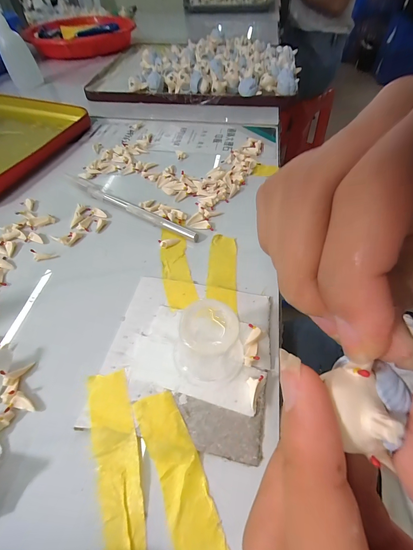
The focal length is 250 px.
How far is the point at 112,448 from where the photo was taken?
118 mm

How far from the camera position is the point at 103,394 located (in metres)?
0.13

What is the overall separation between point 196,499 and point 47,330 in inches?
4.89

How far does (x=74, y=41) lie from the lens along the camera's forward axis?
0.47 m

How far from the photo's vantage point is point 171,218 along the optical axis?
215 mm

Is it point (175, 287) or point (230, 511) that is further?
point (175, 287)

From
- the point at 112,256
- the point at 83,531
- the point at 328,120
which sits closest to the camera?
the point at 83,531

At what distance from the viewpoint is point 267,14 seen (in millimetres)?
747

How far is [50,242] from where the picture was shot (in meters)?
0.20

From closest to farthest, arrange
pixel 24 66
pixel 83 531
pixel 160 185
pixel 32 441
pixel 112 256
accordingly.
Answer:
pixel 83 531, pixel 32 441, pixel 112 256, pixel 160 185, pixel 24 66

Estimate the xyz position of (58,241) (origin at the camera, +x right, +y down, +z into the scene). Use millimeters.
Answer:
(-119, -26, 202)

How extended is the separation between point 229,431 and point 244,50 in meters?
0.51

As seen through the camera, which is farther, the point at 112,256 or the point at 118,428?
the point at 112,256

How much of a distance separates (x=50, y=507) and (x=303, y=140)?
162.1cm

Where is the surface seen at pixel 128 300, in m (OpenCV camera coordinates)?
(-0.052, 0.017, 0.168)

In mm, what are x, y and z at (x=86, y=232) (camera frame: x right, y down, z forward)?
(-100, -35, 209)

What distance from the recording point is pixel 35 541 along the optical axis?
102mm

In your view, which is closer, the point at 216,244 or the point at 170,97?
the point at 216,244

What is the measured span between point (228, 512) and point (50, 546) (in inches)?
2.90

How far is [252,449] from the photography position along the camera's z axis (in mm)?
117

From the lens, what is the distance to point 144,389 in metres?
0.13

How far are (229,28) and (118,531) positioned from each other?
1107mm

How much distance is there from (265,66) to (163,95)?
148 millimetres
